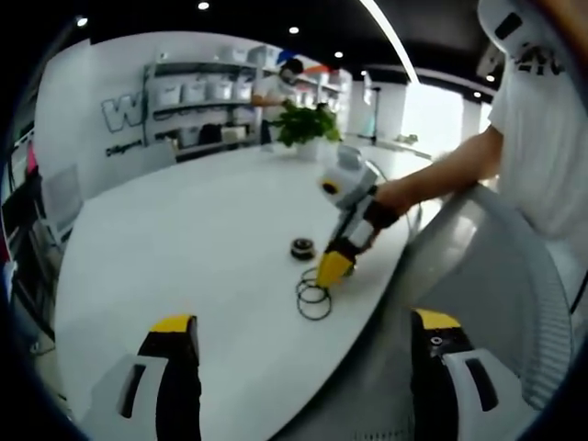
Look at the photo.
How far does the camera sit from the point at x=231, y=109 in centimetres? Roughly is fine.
Around 253 centimetres
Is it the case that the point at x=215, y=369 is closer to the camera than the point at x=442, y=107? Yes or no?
Yes
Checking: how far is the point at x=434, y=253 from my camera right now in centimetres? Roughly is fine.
Around 27 centimetres
